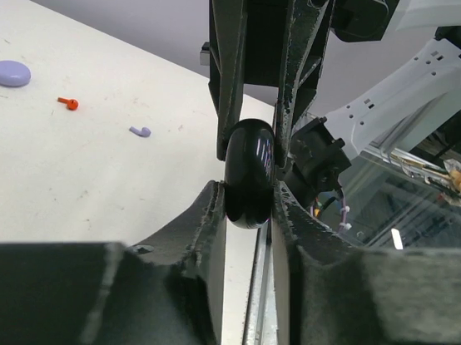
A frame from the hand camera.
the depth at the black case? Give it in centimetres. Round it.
13
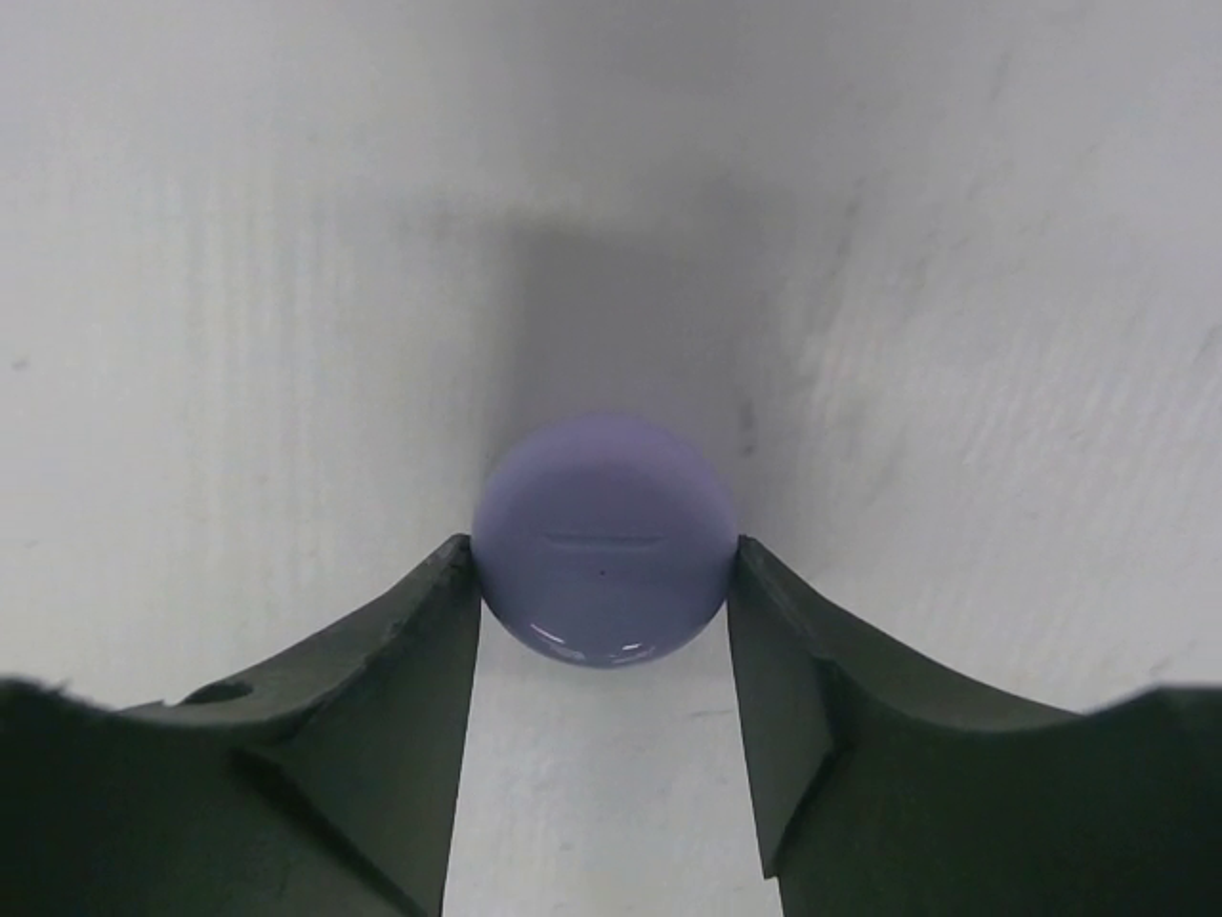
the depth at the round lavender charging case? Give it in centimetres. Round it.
13
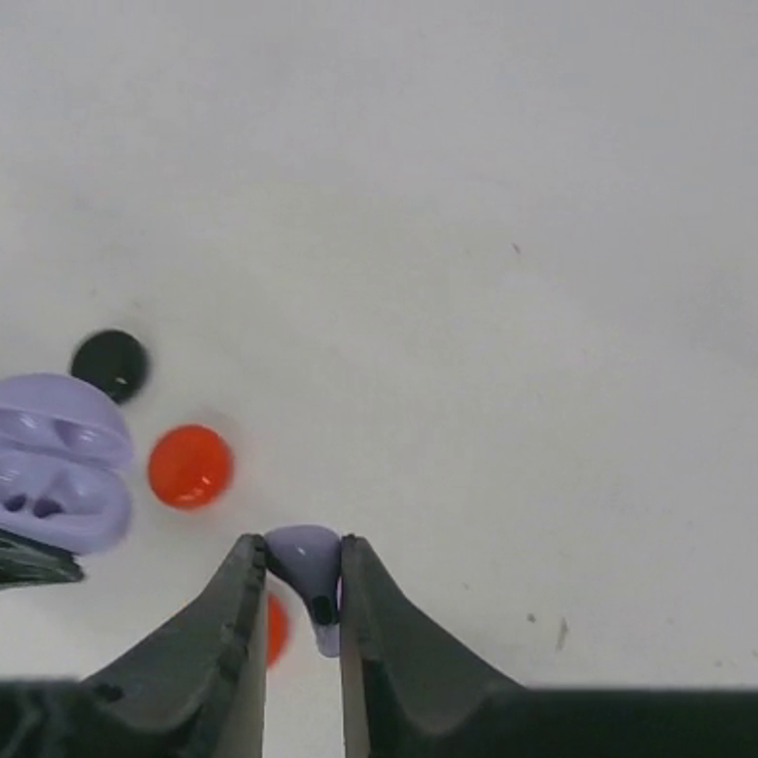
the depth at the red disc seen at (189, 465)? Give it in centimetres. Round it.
42
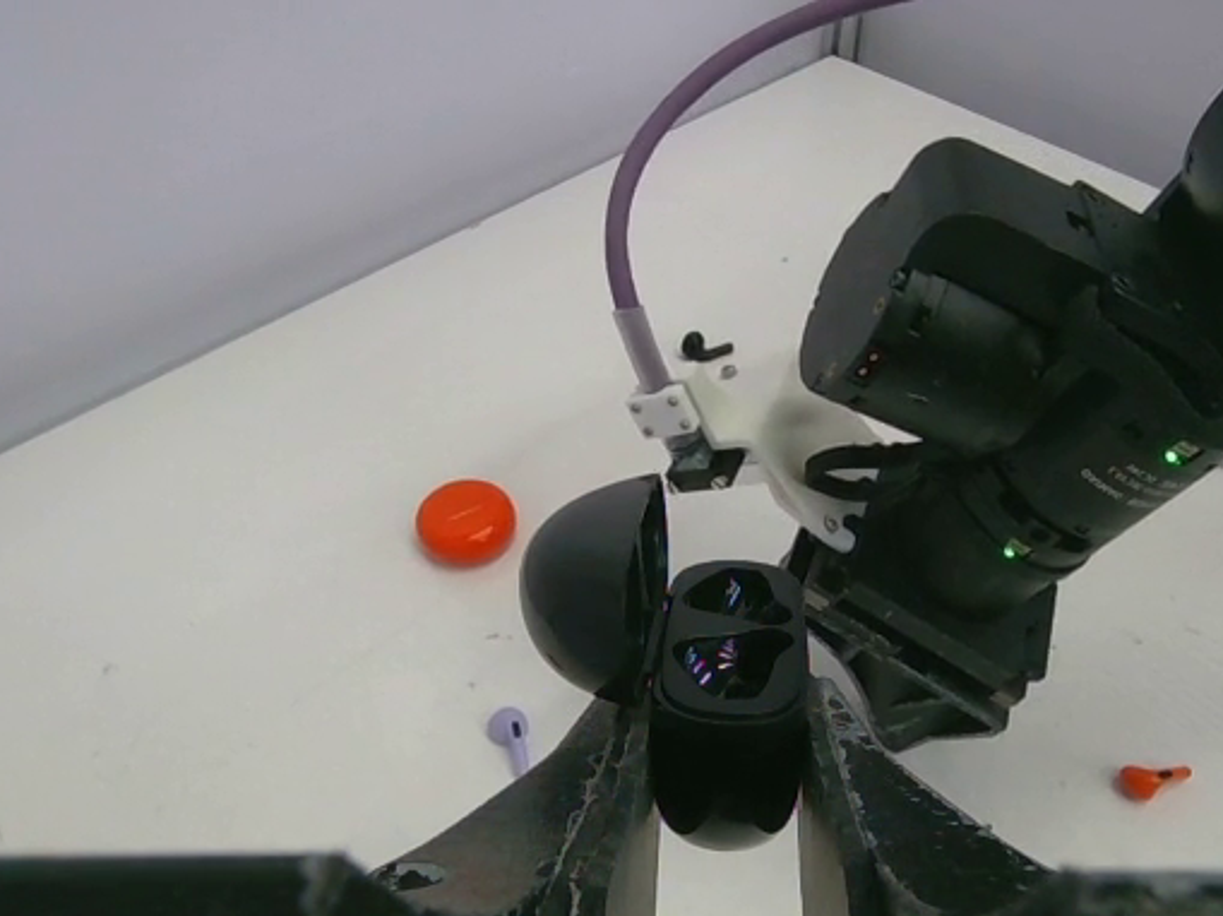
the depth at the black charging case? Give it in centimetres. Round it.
13
